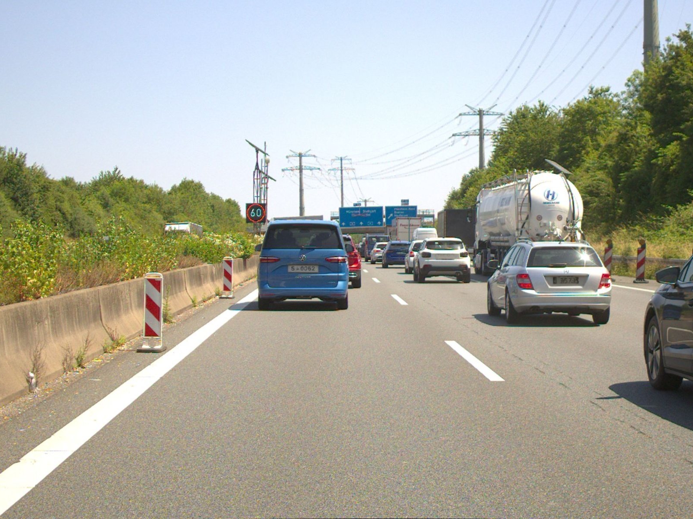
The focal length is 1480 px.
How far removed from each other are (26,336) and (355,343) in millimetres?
7309

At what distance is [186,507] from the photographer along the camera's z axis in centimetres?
829

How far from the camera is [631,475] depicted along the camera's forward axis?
371 inches

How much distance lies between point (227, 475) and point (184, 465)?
1.93 feet

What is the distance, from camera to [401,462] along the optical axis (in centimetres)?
993

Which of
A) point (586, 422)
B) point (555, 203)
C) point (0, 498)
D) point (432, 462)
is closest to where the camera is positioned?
point (0, 498)

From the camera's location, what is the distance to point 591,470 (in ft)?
31.7

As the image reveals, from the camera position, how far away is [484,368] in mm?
16786

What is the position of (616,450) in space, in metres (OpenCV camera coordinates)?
(1.94, 1.36, 10.61)

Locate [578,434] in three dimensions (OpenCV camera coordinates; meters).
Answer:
(1.77, 1.32, 11.30)

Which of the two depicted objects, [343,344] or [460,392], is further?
[343,344]

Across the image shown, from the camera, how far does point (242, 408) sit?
1305 centimetres

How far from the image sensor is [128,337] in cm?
1984

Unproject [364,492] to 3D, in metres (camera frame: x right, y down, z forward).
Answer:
(0.10, 1.37, 8.76)

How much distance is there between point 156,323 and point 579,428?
12444 mm

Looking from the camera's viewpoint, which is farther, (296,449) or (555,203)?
(555,203)

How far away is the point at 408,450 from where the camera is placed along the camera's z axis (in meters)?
10.5

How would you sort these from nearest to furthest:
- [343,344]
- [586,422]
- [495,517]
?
[495,517] → [586,422] → [343,344]

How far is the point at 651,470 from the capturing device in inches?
380

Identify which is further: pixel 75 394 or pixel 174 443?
pixel 75 394

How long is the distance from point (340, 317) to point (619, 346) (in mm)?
7876

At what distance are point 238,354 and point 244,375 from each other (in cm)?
271

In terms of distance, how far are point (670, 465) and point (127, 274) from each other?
43.4 ft
